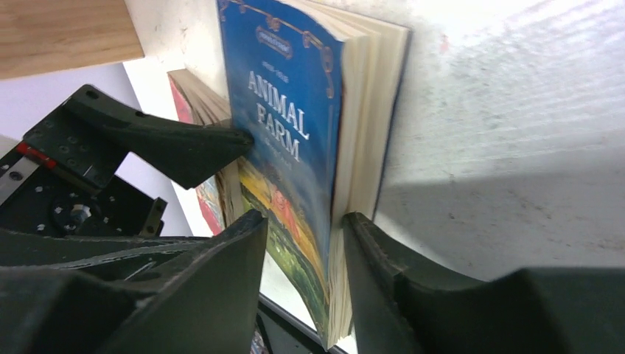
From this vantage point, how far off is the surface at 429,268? Close to 3.2 in.
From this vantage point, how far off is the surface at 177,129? Close to 8.5 in.
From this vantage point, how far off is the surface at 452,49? Close to 3.8 in.
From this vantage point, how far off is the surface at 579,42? Close to 2.8 in.
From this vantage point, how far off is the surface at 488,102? Close to 3.7 in.
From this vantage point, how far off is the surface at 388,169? Close to 5.4 in.
